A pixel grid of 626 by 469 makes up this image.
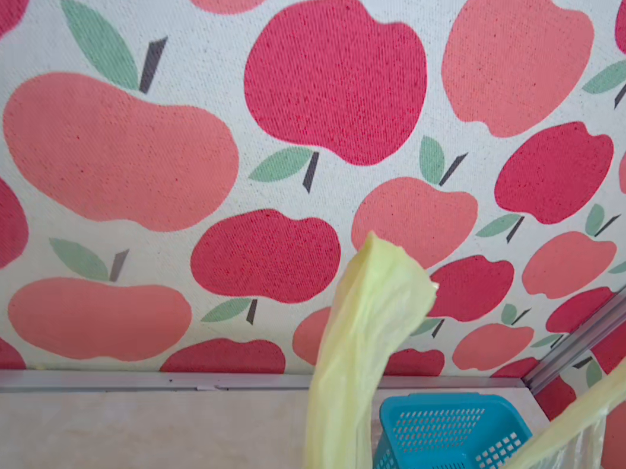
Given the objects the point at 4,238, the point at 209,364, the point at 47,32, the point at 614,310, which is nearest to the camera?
the point at 47,32

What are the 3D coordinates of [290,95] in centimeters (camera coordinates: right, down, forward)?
(-2.0, -11.7, 37.4)

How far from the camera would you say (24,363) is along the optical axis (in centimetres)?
46.5

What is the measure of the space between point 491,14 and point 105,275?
45.4 centimetres

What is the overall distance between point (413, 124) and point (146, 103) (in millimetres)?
259

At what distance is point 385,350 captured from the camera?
0.106m

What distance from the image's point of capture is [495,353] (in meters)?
0.780

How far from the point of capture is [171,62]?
0.331m

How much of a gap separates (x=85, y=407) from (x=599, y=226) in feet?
2.471

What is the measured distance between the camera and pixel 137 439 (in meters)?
0.440

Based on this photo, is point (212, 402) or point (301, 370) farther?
point (301, 370)

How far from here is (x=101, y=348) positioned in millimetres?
485

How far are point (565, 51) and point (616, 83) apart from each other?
0.099 metres

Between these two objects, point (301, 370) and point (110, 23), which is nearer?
point (110, 23)

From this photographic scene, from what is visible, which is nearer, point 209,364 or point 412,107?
point 412,107

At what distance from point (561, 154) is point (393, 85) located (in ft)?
0.879

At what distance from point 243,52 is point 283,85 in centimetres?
4.3

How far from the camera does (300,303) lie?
539mm

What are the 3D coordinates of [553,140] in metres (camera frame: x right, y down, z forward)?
(0.296, -0.107, 0.496)

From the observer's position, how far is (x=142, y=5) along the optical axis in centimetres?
30.4

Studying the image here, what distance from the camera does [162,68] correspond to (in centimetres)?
33.1

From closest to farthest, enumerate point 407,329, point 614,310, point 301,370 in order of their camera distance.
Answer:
1. point 407,329
2. point 301,370
3. point 614,310

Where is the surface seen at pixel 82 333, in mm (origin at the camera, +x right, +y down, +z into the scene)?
(-268, 109, 461)
